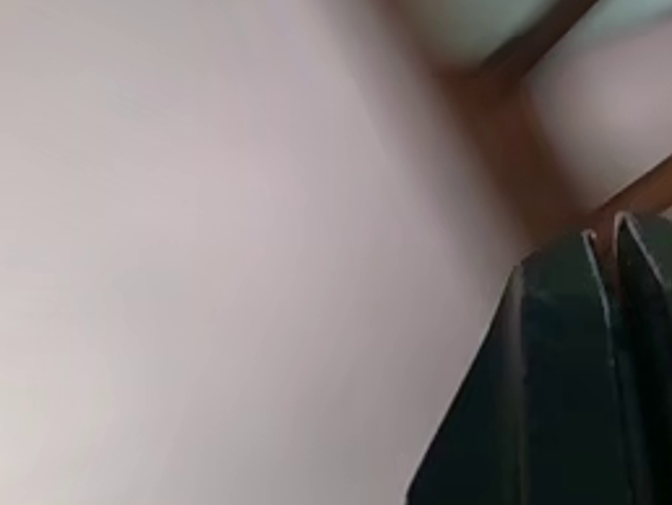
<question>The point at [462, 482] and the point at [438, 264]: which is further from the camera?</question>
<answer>point at [438, 264]</answer>
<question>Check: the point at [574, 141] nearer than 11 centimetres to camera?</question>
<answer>no</answer>
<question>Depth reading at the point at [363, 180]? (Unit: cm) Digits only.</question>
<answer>21.5</answer>
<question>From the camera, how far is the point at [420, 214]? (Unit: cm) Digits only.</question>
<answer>21.6</answer>
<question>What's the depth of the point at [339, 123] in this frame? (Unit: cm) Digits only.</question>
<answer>21.8</answer>
